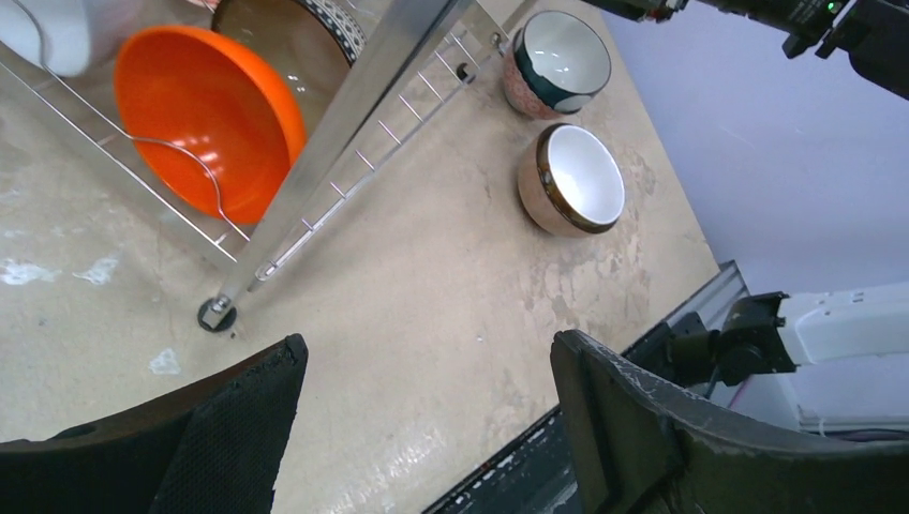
Prompt: What left-right shift would put the TCP in line with the white bowl @ column 86, row 26? Give it in inches.
Response: Left: 6.8 inches.

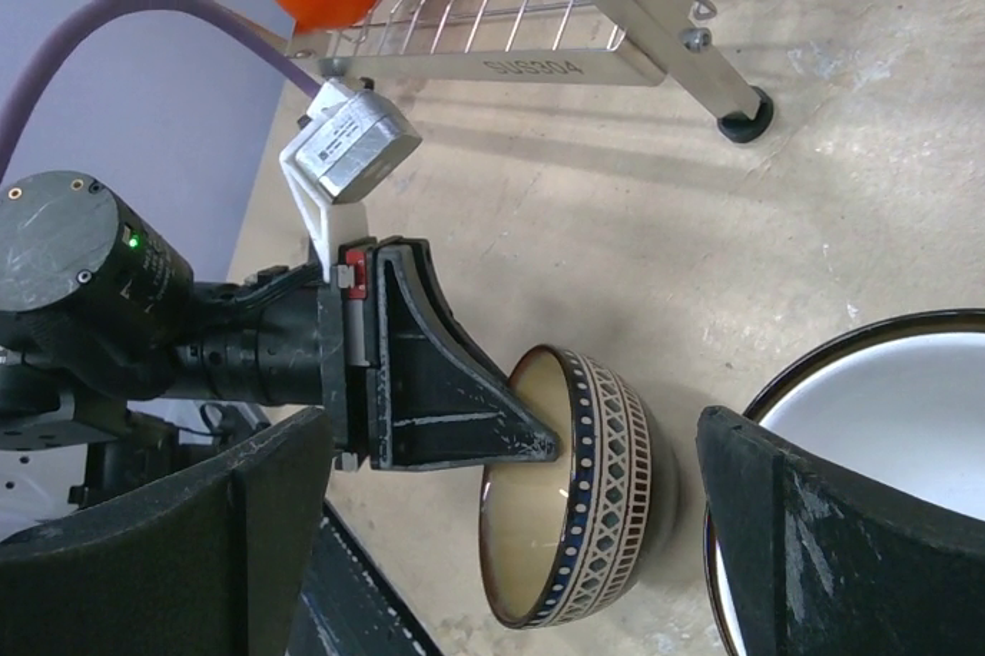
Prompt: What left-right shift would put the TCP in line with the white bowl @ column 949, row 401? Give it in inches.
Response: Right: 4.3 inches.

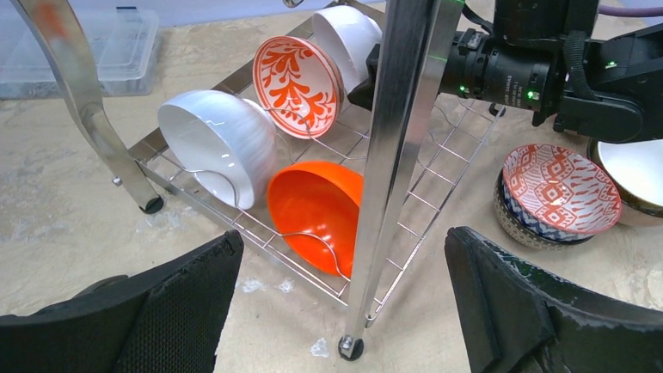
Prompt: What left-right shift would put the TCP in line with the red-patterned bowl @ column 563, row 191? Give it in inches.
Response: Right: 8.9 inches.

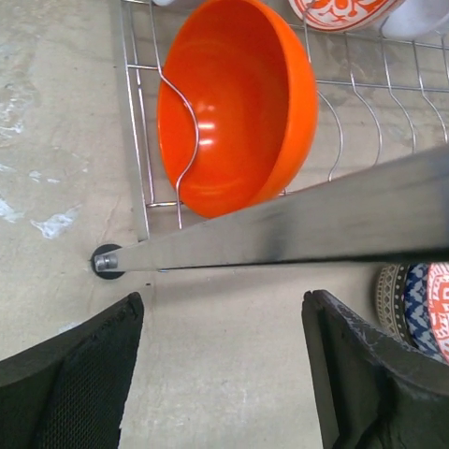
Prompt: What left-right shift would put the TCP in line with the plain white bowl @ column 421, row 18? Give it in inches.
Response: Right: 5.9 inches.

